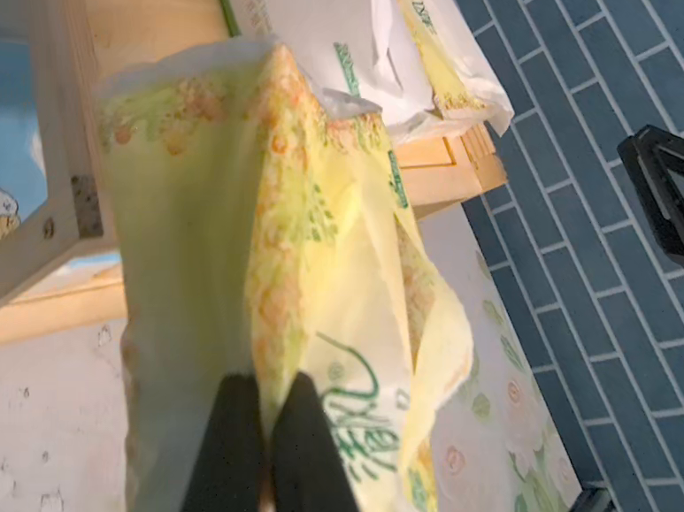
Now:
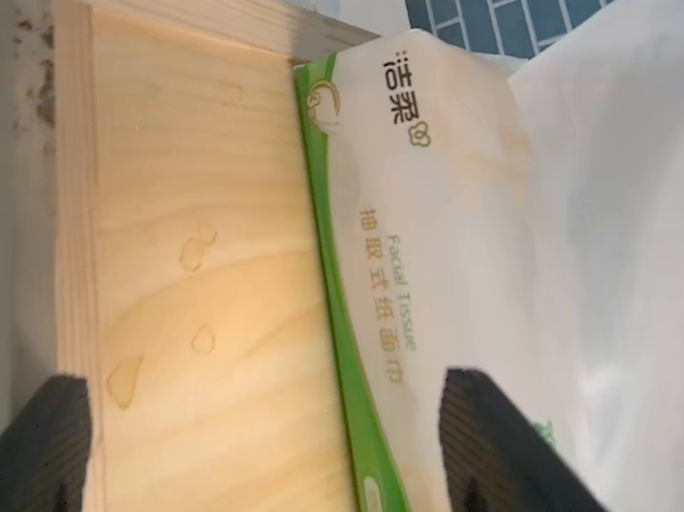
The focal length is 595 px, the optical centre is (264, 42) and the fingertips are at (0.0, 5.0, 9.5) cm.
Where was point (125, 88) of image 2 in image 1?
out of view
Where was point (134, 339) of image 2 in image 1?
[106, 23]
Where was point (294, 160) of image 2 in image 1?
out of view
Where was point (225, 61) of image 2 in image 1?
out of view
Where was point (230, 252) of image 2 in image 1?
[162, 1]
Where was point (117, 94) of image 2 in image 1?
out of view
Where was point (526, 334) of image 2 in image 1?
[327, 4]
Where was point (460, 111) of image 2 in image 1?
out of view
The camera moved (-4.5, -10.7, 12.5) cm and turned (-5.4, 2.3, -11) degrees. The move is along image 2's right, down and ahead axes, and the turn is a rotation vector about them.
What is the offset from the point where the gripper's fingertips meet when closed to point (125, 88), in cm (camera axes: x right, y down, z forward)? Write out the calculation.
Match in image 1: out of view, so can't triangulate
Depth by eye ≈ 14.1 cm
Right of the camera = (x - centre x) · depth / focal length = (125 - 264) · 14.1 / 595 = -3.3 cm
Down from the camera = (y - centre y) · depth / focal length = (88 - 42) · 14.1 / 595 = 1.1 cm
Offset = (right, down, depth) - fingertips = (-3.3, 1.1, 14.1) - (0.0, 5.0, 9.5) = (-3.3, -3.9, 4.6) cm
If I closed now, would that point be between the fingertips? no
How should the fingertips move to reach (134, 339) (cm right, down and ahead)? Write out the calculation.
Match in image 1: (106, 23)
Lens distortion: small
Corrected for the turn = (106, 23) rotated by (5.4, -2.3, 11) degrees = (91, -67)
Shift in y = -67 - 339 = -406 px
Pixels from centre = -67 - 42 = -109 px
Depth = (focal length · move down - pixels from centre · move ahead) / shift = (595 · (-10.7) - (-109) · 12.5) / (-406) = (-6366.5 - (-1362.5)) / (-406) = -5004 / (-406) = 12.3 cm
Right of the camera ≈ -2.7 cm
Down from the camera ≈ 5.7 cm
Offset = (right, down, depth) - fingertips = (-2.7, 5.7, 12.3) - (0.0, 5.0, 9.5) = (-2.7, 0.7, 2.8) cm
If I closed now, would that point be between the fingertips? no
